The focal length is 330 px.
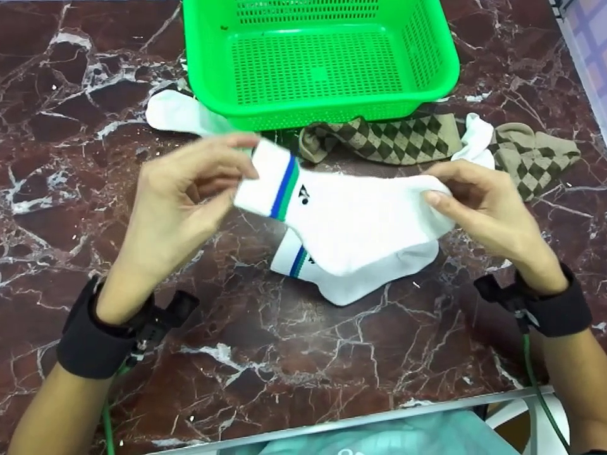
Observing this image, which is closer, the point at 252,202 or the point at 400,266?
the point at 252,202

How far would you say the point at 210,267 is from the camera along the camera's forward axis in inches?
18.56

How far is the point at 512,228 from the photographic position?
307 mm

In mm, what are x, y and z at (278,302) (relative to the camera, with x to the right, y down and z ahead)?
(-33, 103, 457)

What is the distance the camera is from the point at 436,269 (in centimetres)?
47.4

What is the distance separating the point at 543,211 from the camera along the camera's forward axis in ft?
1.661

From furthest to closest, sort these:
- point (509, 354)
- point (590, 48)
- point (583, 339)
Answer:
point (590, 48) → point (509, 354) → point (583, 339)

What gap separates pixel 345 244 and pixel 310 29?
46.4 cm

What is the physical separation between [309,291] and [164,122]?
32.9 cm

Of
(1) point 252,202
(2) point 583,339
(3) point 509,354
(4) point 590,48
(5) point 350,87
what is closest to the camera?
(1) point 252,202

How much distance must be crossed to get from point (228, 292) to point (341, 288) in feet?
0.509

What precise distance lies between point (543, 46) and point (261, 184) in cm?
67.0

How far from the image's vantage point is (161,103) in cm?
52.5

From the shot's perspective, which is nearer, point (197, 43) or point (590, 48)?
point (197, 43)

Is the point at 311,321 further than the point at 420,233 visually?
Yes

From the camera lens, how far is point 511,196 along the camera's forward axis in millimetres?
307

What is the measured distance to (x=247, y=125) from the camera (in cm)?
49.5

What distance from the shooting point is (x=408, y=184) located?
34.3cm

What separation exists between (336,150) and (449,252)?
0.237m

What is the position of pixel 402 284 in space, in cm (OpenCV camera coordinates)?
(14.4, 8.2, 46.7)

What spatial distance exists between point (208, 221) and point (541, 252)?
30.9 cm

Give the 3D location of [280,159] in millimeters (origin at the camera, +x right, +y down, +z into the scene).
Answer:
(-20, -63, 312)

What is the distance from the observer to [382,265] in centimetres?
45.7
